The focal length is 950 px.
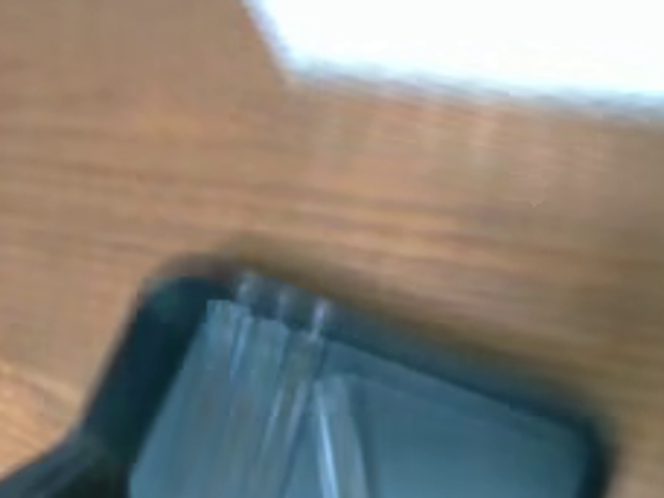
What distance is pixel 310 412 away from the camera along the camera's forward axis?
1.267 ft

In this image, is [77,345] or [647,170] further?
[77,345]

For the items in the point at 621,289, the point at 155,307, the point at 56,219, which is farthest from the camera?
the point at 56,219

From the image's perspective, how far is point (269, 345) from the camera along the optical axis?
398 millimetres

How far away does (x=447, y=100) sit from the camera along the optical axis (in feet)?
1.373

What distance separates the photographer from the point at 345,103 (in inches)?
16.90

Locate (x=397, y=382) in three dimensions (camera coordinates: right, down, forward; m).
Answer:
(0.027, 0.053, 0.383)

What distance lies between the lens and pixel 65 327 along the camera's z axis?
0.425 m

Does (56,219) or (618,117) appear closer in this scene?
(618,117)

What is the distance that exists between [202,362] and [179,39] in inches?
6.11

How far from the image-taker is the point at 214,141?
0.438 meters

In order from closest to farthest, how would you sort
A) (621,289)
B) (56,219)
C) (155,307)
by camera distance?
(621,289) < (155,307) < (56,219)

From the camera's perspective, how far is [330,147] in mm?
424

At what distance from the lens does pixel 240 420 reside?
1.282 ft

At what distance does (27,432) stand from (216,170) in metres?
0.131

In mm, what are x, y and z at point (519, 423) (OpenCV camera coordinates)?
(73, 68, 366)

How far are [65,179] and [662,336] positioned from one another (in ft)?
0.880

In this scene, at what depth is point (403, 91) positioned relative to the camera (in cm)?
42.4

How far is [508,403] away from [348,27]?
170 millimetres

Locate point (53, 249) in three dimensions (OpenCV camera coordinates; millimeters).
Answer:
(-116, -1, 438)

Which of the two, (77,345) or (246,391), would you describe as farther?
(77,345)

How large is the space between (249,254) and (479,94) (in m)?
0.121

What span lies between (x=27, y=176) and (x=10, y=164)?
0.036ft
